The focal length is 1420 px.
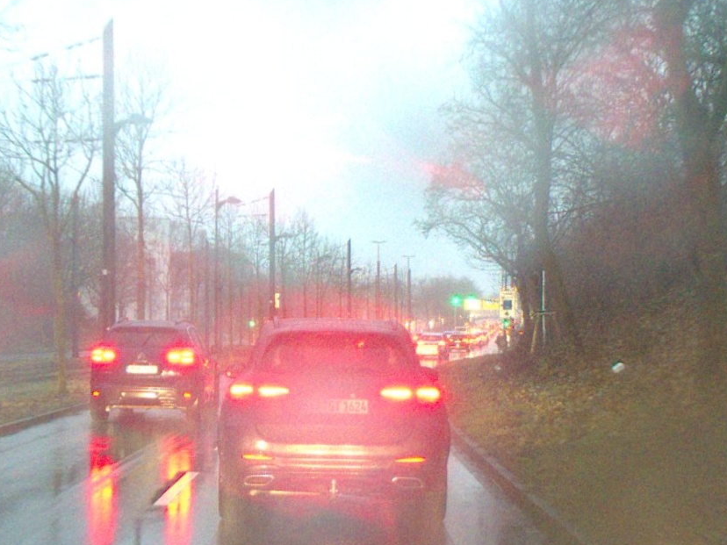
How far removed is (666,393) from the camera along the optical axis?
16939mm

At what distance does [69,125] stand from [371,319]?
66.8 ft

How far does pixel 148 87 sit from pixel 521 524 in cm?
3134

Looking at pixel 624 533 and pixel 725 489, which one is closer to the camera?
pixel 624 533

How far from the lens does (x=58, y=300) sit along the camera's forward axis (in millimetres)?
29688

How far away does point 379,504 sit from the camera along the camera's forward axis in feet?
34.0

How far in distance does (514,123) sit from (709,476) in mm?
16692

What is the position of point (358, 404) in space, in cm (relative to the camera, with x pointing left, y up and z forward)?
(3, -93, 1048)

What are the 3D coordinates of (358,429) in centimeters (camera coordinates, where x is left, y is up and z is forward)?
(4, -110, 1041)

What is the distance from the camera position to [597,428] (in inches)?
698

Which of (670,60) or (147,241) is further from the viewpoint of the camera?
(147,241)

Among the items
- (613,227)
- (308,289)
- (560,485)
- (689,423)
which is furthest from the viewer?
(613,227)

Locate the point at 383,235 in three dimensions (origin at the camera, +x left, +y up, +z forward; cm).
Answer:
(-14, 26, 1051)

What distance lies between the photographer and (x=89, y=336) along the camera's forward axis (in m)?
22.4

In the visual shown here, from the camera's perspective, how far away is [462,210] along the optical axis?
414 inches

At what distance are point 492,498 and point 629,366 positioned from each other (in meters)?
11.7

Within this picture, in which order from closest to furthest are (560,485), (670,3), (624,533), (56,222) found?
1. (624,533)
2. (560,485)
3. (670,3)
4. (56,222)

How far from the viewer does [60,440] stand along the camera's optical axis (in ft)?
73.5

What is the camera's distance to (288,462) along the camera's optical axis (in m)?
10.4

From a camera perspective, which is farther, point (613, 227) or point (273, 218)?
point (613, 227)

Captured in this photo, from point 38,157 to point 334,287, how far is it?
19.7m

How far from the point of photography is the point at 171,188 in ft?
164

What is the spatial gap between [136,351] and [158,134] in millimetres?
17823
